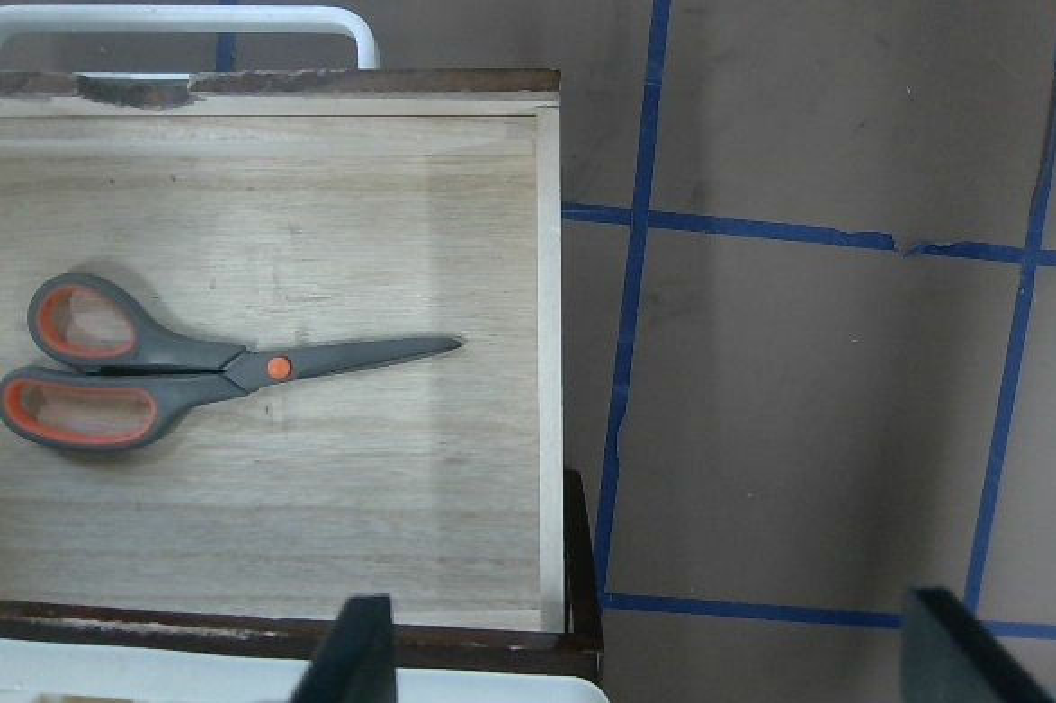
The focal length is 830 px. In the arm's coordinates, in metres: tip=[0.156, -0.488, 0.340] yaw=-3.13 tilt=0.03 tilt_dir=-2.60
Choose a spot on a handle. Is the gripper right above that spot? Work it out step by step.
Handle: pixel (58, 409)
Where the gripper would land: (585, 355)
Gap right in the image ≈ -0.241 m
Gap up in the image ≈ -0.001 m
Image right, in the arm's axes = (cos(yaw), sin(yaw)) = (cos(-3.13), sin(-3.13)) = (-1.000, -0.012)
Image up, in the arm's axes = (-sin(yaw), cos(yaw)) = (0.012, -1.000)
Move = gap right × image right + gap up × image up = -0.241 × (-1.000, -0.012) + (-0.001) × (0.012, -1.000) = (0.241, 0.004) m
Target = tip + move = (0.156, -0.488) + (0.241, 0.004) = (0.397, -0.484) m
Distance to move = √(0.241² + 0.004²) = 0.241 m
Lined up (within 0.02 m)? 0.241 ≥ 0.02, so no
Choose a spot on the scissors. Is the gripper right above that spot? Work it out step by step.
Scissors: pixel (146, 373)
Where the gripper would land: (585, 355)
Gap right in the image ≈ -0.200 m
Gap up in the image ≈ 0.014 m, after correcting for the viewing angle (in raw pixels, the point is below the landing spot)
Image right, in the arm's axes = (cos(yaw), sin(yaw)) = (cos(-3.13), sin(-3.13)) = (-1.000, -0.012)
Image up, in the arm's axes = (-sin(yaw), cos(yaw)) = (0.012, -1.000)
Move = gap right × image right + gap up × image up = -0.200 × (-1.000, -0.012) + 0.014 × (0.012, -1.000) = (0.200, -0.012) m
Target = tip + move = (0.156, -0.488) + (0.200, -0.012) = (0.356, -0.500) m
Distance to move = √(0.200² + (-0.012)²) = 0.200 m
Lined up (within 0.02 m)? 0.200 ≥ 0.02, so no
